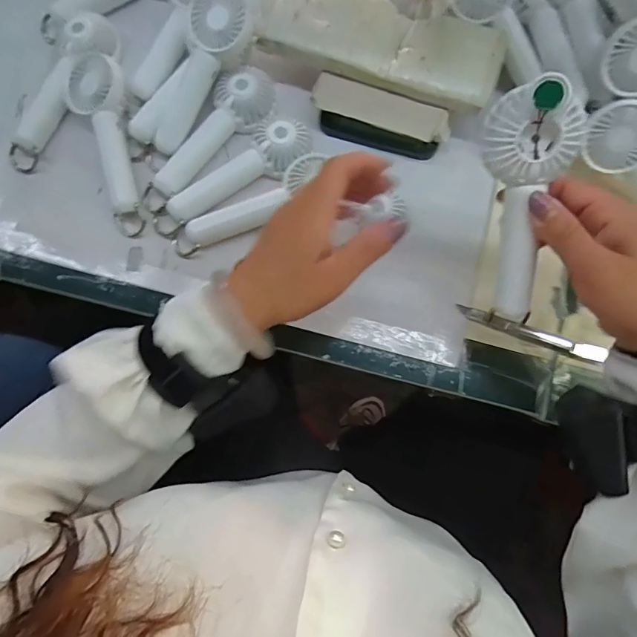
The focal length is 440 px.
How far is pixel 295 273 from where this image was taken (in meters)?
0.278

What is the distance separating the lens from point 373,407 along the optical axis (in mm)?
916

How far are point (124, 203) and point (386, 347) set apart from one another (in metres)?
0.267

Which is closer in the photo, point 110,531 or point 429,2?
point 110,531

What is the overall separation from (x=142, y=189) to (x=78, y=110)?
9.6 cm

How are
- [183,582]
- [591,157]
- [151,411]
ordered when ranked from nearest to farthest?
[183,582], [151,411], [591,157]

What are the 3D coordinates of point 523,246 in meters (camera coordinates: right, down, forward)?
(0.136, -0.048, 0.289)

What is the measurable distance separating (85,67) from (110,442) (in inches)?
13.37

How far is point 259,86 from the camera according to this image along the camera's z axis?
15.97 inches

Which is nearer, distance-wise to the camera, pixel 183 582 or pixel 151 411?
pixel 183 582

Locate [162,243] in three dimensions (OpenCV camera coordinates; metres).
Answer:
(-0.144, -0.069, 0.402)

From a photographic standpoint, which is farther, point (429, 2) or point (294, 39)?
point (294, 39)

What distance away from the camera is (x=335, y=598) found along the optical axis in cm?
21.5

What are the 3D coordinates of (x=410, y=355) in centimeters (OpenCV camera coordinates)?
(8.2, 3.4, 39.2)

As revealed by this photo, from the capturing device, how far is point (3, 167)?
0.412m

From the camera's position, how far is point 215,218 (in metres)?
0.393

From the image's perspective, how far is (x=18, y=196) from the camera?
16.11 inches

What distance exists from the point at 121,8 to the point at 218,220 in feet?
0.828

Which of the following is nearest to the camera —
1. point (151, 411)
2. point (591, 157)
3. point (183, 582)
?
point (183, 582)

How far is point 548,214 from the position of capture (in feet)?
0.878

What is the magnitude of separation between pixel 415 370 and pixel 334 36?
0.305 metres

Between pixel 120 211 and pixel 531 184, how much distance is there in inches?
13.00

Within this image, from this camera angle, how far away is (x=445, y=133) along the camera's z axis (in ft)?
1.313
